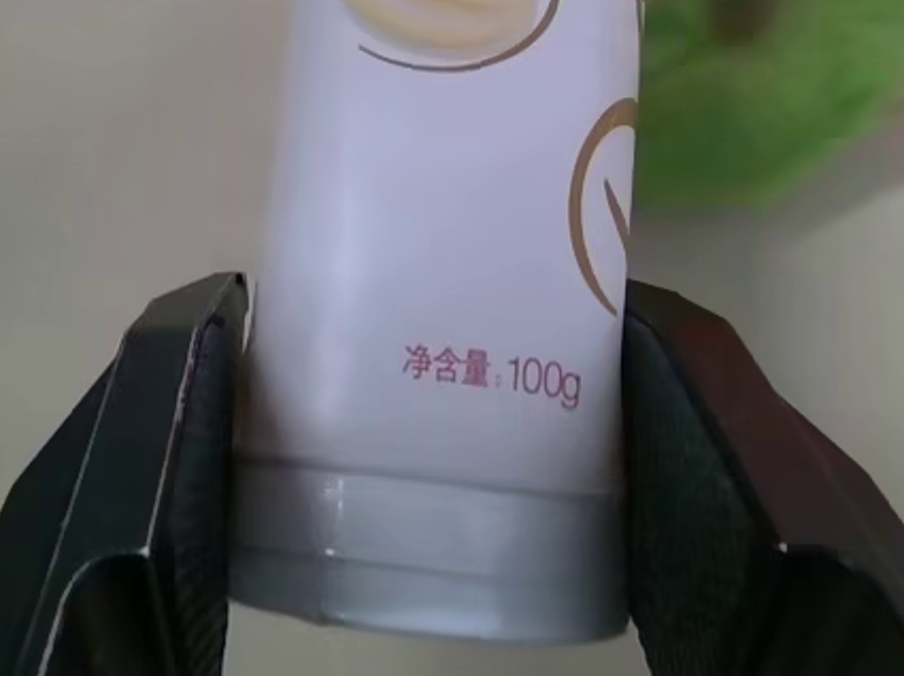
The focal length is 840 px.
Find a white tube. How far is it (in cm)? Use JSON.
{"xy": [426, 443], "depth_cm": 7.2}
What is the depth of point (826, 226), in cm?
12.0
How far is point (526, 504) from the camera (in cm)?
7.2
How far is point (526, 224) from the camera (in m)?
0.078
